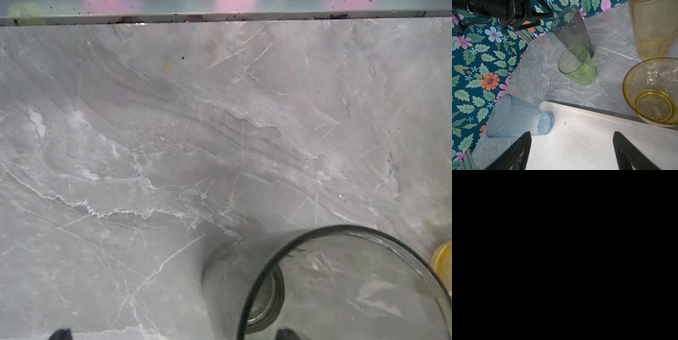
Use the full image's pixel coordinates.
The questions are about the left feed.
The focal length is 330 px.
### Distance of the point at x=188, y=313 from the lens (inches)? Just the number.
9.6

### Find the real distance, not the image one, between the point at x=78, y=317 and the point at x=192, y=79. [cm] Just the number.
19.2

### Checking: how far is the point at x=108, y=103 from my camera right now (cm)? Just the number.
25.1

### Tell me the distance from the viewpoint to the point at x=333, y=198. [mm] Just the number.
283

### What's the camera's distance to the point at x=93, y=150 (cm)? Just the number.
24.3

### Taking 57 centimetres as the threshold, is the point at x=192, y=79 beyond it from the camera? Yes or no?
no

